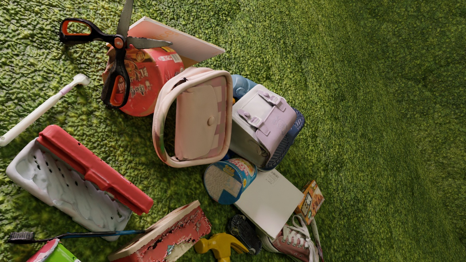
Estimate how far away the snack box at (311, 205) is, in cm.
101.4
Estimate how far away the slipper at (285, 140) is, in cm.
93.8
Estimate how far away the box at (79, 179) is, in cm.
51.7
